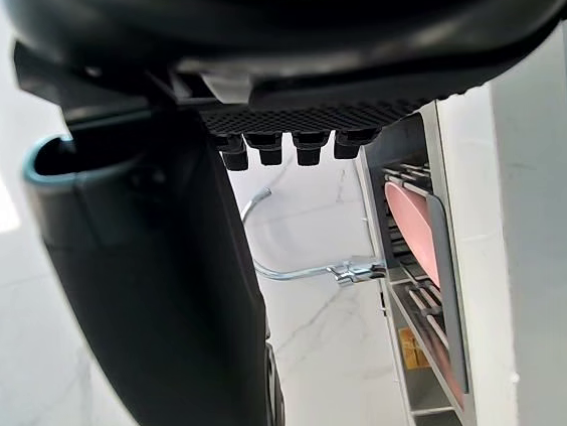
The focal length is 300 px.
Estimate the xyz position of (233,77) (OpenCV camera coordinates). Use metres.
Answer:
(-0.009, -0.025, 0.056)

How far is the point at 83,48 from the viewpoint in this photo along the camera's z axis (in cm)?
4.8

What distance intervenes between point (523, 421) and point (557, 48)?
0.216 metres

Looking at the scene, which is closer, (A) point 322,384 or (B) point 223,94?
(B) point 223,94

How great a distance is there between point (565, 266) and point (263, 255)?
2.089 ft

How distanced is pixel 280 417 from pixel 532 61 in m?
0.183

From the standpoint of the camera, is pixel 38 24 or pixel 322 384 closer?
pixel 38 24

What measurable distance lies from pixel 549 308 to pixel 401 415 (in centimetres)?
83.5

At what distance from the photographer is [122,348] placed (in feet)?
0.176

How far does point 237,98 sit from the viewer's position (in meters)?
0.065

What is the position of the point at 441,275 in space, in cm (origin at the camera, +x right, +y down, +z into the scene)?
(13.7, 5.4, 26.2)

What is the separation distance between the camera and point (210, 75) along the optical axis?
56 mm

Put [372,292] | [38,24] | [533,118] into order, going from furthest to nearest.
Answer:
[372,292] > [533,118] > [38,24]

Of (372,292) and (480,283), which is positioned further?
(372,292)

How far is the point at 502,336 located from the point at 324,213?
53.6cm

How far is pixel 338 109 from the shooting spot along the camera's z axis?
7.4 cm

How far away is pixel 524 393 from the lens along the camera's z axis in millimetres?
182

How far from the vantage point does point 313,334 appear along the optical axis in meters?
0.787

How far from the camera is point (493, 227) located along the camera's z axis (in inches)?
7.09

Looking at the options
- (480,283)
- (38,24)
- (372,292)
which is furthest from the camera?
(372,292)

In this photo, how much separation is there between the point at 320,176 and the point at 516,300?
1.836 ft

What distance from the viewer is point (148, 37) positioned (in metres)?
0.048

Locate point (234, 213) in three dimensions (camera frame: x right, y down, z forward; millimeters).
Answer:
(-12, 0, 74)
